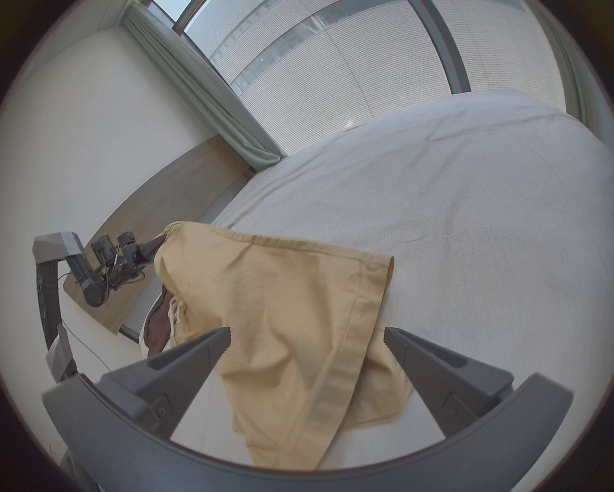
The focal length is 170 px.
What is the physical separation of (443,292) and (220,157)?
1.451 m

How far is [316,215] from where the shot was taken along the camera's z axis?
329mm

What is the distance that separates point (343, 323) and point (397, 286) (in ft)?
0.243

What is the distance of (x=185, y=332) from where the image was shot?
0.214 m

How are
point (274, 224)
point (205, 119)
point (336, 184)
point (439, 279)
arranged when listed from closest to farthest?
point (439, 279) → point (336, 184) → point (274, 224) → point (205, 119)

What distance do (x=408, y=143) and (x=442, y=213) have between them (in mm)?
291

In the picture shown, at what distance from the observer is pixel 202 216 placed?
3.181 ft

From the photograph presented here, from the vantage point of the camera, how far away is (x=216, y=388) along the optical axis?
17.7 cm

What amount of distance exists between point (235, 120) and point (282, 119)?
1.142 ft

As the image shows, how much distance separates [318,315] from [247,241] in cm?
14.7

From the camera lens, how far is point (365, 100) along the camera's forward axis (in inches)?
31.76

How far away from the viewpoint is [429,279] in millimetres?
135

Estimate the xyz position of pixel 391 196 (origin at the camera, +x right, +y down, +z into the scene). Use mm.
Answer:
(137, -81, 245)

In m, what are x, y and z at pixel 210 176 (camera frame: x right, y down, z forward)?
(-0.689, -0.499, 1.034)

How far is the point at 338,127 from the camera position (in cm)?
99.3

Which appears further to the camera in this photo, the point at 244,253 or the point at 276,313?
the point at 244,253

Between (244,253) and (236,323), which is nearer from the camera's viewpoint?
(236,323)

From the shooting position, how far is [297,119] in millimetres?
1014

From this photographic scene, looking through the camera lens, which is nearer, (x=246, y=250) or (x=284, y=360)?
(x=284, y=360)

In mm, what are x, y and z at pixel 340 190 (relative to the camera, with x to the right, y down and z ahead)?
(74, -123, 349)

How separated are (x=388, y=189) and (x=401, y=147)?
0.641 ft

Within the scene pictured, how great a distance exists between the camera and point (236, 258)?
0.694 feet

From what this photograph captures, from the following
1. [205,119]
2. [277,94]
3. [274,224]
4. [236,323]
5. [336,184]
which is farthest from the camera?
[205,119]
